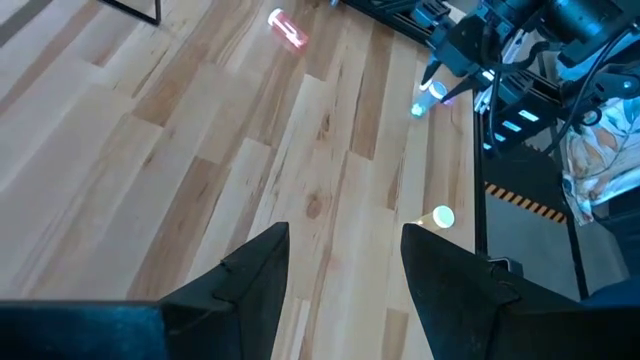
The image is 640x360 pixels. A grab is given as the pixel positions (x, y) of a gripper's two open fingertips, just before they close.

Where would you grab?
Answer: [[420, 206], [438, 240]]

